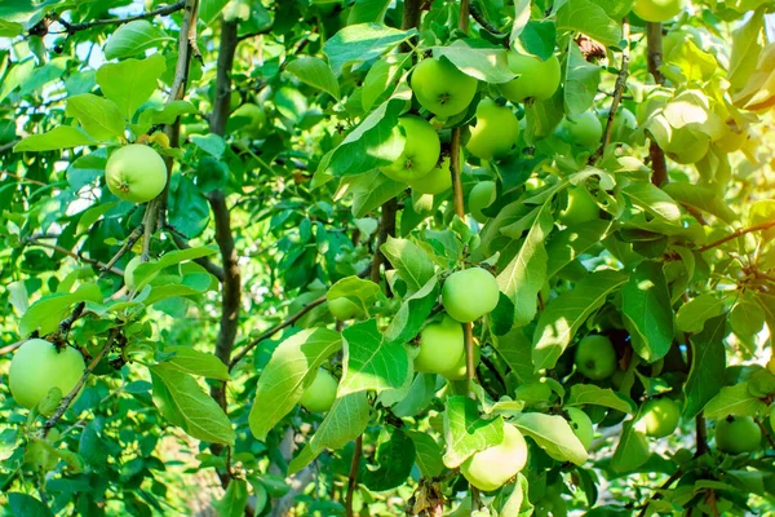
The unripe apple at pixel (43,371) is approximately 56 mm in width.
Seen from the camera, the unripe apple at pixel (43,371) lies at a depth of 895 mm.
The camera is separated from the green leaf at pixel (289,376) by 877 mm.
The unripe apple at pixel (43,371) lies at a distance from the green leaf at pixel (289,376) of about 183 mm.
